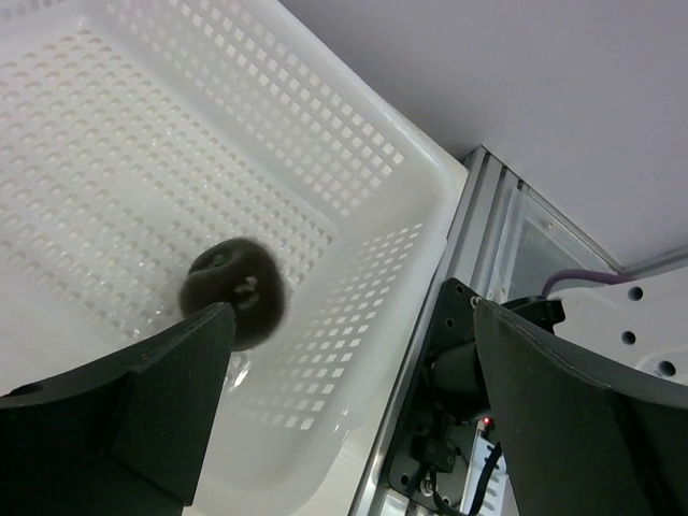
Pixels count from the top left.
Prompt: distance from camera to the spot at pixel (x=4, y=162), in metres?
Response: 0.261

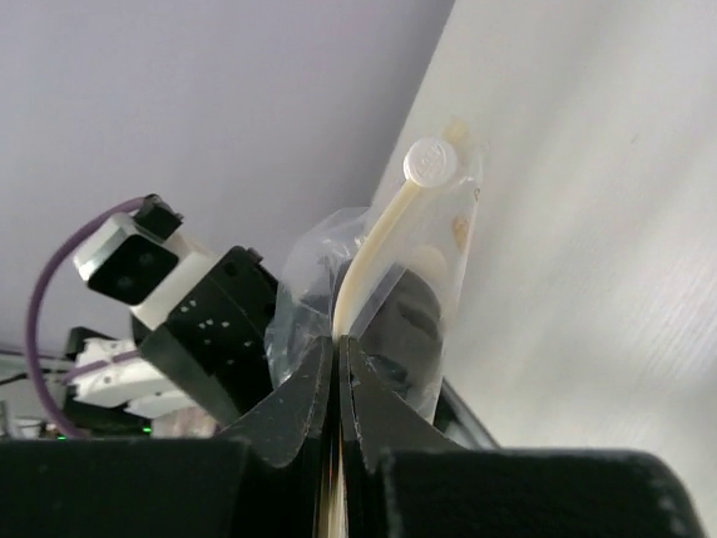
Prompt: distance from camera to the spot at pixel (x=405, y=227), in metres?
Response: 0.163

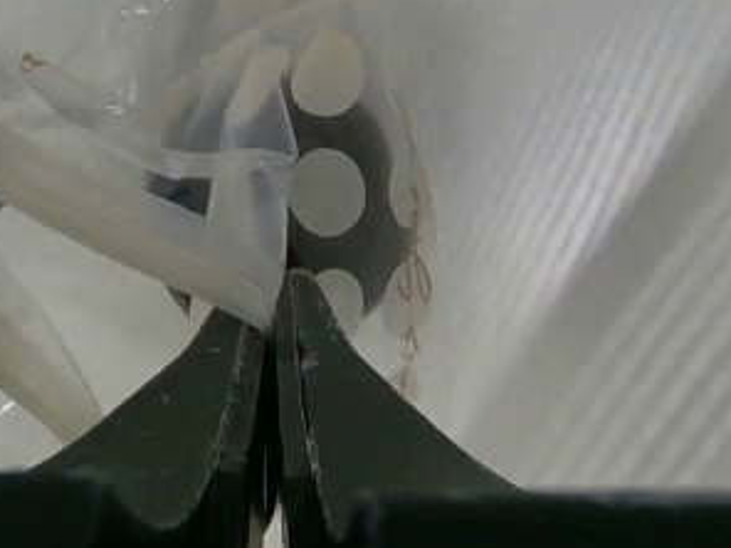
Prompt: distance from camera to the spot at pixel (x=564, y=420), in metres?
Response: 0.278

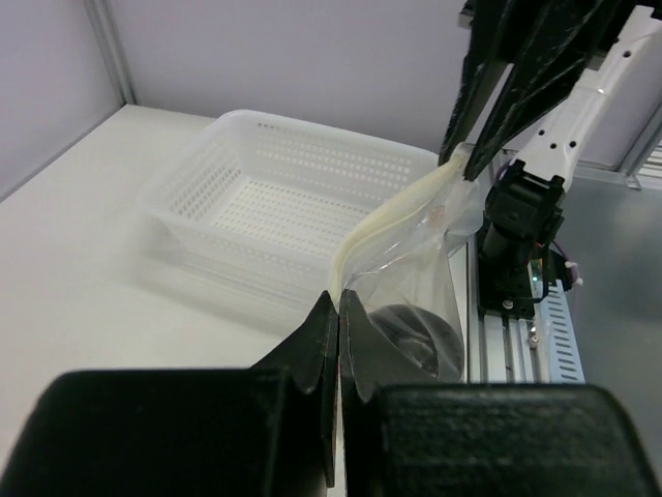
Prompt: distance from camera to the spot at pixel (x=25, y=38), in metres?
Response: 0.629

